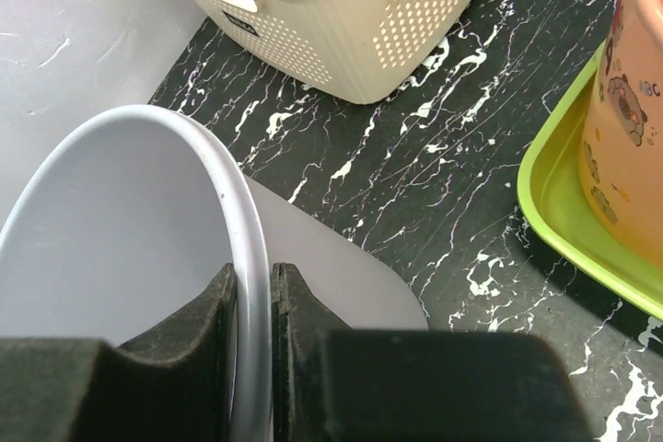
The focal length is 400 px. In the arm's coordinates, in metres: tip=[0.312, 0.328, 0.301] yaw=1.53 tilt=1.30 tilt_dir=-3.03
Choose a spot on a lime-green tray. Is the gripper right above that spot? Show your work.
Lime-green tray: pixel (556, 211)
Going straight down, the gripper lands at: (257, 271)
Error right in the picture ≈ 0.141 m
Error up in the picture ≈ 0.095 m
Picture right, in the arm's axes = (cos(yaw), sin(yaw)) = (cos(1.53), sin(1.53)) = (0.041, 0.999)
Picture up, in the arm's axes = (-sin(yaw), cos(yaw)) = (-0.999, 0.041)
Move = error right × picture right + error up × picture up = 0.141 × (0.041, 0.999) + 0.095 × (-0.999, 0.041) = (-0.089, 0.145) m
New position = tip + move = (0.312, 0.328) + (-0.089, 0.145) = (0.223, 0.473) m
Length of the move = √((-0.089)² + 0.145²) = 0.170 m
Lined up (within 0.02 m)? 0.170 ≥ 0.02, so no
